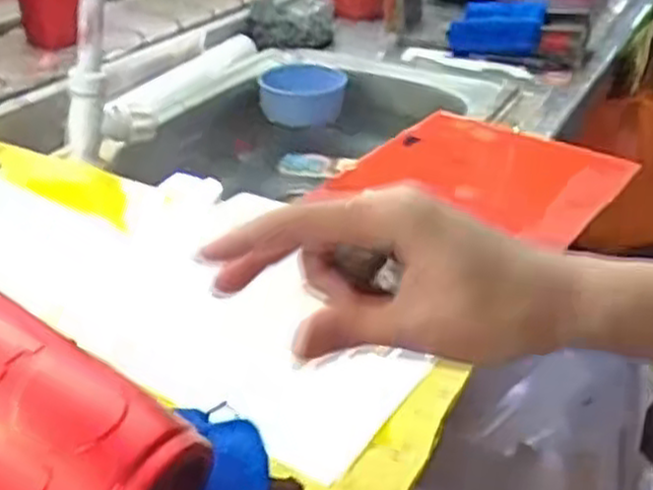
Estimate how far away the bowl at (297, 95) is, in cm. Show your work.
Endpoints: (258, 95), (344, 95)
Actual span ≈ 11.4 cm
Span in the image = 344 − 258 = 86 px
Focal length ≈ 770 px
Depth = focal length × actual span ÷ span in the image = 770 × 11.4 ÷ 86 = 102.1 cm
